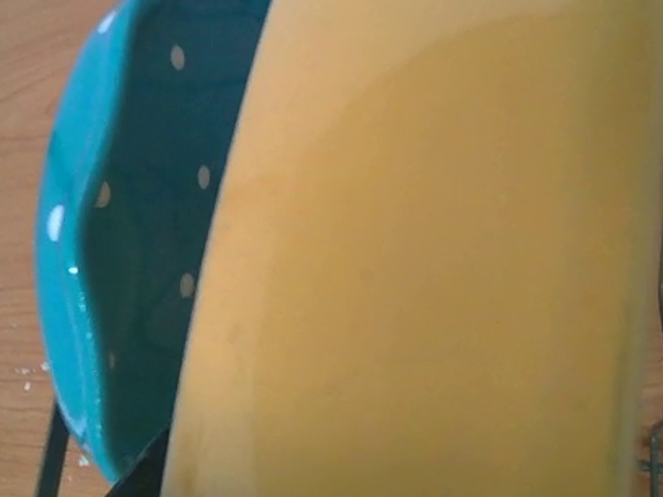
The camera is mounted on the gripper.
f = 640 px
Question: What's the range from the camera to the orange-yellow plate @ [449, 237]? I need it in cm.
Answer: Approximately 6.5 centimetres

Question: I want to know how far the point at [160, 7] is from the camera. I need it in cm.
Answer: Approximately 14.5 centimetres

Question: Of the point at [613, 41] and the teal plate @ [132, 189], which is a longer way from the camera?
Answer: The teal plate @ [132, 189]

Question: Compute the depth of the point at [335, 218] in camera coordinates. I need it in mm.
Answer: Approximately 67 millimetres

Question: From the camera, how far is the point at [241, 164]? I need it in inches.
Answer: Approximately 2.9 inches

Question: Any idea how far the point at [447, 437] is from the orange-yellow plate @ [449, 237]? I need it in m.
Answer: Approximately 0.019 metres

